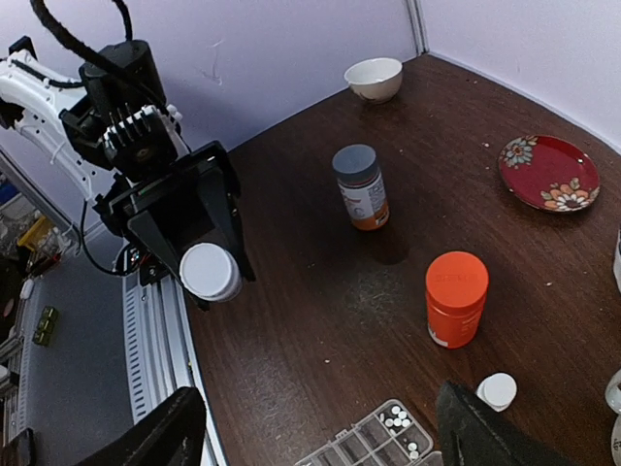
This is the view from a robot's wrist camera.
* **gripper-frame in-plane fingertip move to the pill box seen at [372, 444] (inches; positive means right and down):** [2, 8]
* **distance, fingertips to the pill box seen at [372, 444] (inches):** 9
